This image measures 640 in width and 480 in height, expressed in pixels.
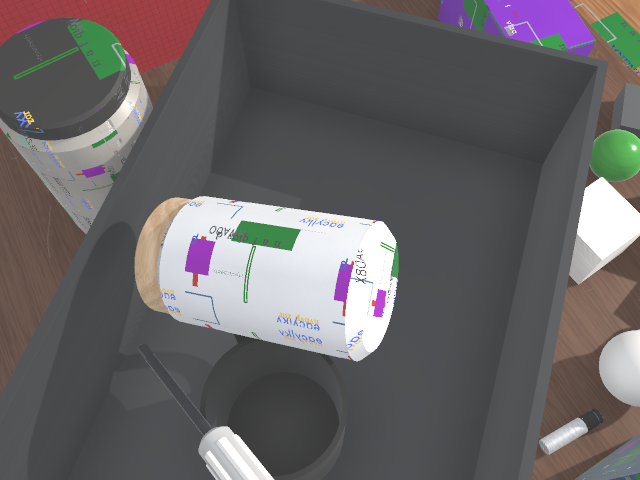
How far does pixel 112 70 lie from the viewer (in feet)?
1.224

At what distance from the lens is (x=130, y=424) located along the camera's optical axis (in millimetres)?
436

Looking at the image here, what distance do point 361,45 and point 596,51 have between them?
237 millimetres

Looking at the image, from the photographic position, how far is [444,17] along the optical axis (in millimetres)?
572

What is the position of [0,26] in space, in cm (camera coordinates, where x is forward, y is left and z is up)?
(74.7, 36.6, 24.4)

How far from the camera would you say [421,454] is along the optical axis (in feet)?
1.397

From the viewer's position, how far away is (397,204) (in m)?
0.503

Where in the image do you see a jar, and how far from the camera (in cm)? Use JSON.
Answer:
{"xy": [72, 108], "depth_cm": 36.2}

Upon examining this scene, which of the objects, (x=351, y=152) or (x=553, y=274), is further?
(x=351, y=152)

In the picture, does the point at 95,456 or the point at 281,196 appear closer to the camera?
the point at 95,456

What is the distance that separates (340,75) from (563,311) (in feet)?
0.789

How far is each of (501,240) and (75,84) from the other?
0.312m

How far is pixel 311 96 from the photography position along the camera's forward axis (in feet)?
1.760

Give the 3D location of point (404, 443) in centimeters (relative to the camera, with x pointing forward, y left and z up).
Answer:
(42.9, -5.6, -13.4)

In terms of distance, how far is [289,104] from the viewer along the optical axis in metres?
0.544

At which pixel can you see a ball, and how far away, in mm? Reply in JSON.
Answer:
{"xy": [616, 155], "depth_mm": 481}

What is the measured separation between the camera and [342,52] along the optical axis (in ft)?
1.563

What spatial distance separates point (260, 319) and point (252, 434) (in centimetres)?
13.4

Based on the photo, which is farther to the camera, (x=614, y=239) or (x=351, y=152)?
(x=351, y=152)
